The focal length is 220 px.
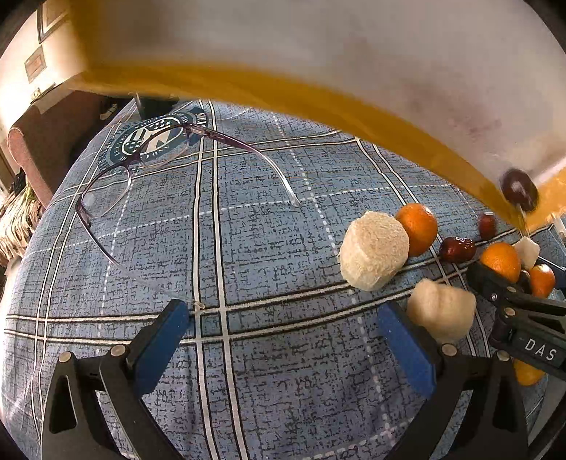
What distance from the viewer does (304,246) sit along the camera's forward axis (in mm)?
135

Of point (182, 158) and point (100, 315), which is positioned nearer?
point (100, 315)

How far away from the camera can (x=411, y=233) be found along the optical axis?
0.371 ft

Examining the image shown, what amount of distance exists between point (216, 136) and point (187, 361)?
210 mm

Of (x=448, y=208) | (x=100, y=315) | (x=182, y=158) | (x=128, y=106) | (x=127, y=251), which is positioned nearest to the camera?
(x=100, y=315)

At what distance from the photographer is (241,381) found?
0.289 feet

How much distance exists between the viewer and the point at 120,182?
0.586ft

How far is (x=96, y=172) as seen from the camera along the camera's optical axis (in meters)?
0.190

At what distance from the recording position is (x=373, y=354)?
3.73 inches

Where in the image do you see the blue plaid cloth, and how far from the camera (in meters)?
[248,245], 0.136 meters

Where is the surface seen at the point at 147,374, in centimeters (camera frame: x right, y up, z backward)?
(-5.0, -5.2, -5.8)

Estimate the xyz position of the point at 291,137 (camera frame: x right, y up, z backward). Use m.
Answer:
(0.008, 0.093, -0.212)

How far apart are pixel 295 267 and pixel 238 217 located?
0.173 ft

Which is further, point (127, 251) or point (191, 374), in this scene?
point (127, 251)

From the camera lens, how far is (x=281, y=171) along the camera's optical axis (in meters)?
0.178

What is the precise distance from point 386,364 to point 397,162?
17.8 centimetres

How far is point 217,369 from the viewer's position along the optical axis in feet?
0.299

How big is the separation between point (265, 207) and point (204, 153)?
3.87 inches
